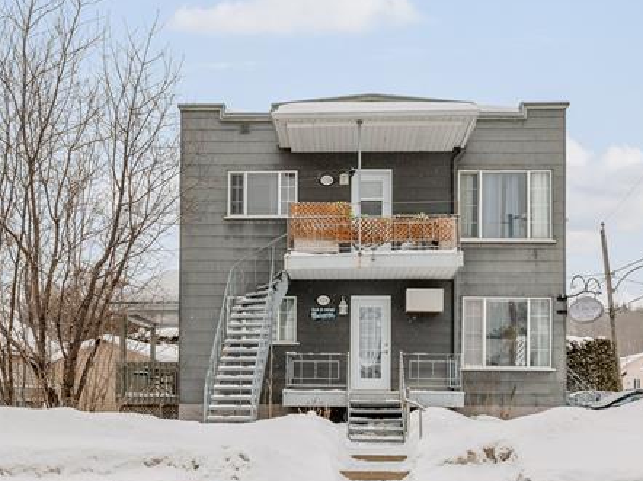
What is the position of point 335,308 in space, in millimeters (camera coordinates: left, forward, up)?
(-347, 25308, -1707)

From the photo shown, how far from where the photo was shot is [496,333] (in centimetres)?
2504

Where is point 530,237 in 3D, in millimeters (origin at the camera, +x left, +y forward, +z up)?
(-5235, 25254, 73)

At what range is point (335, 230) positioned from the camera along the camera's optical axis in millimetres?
24007

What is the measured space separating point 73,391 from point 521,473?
994 cm

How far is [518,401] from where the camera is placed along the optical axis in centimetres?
2474

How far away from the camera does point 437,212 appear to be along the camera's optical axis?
83.1 ft

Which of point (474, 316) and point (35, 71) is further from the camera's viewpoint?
point (474, 316)

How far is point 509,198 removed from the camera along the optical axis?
2542cm

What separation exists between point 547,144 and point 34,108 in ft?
41.1

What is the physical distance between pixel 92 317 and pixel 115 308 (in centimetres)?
1183

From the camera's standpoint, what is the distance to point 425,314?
2508 cm

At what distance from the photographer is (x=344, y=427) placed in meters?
20.0

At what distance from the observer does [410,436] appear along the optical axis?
18.0 m

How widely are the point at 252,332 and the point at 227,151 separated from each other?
4.95 metres

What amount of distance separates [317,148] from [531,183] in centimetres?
546

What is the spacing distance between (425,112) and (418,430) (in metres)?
8.07

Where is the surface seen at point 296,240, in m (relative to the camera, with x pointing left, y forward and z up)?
(0.60, 24.09, 0.00)

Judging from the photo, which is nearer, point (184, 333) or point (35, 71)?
point (35, 71)

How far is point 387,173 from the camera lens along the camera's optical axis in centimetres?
2572

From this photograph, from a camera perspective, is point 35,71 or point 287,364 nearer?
point 35,71
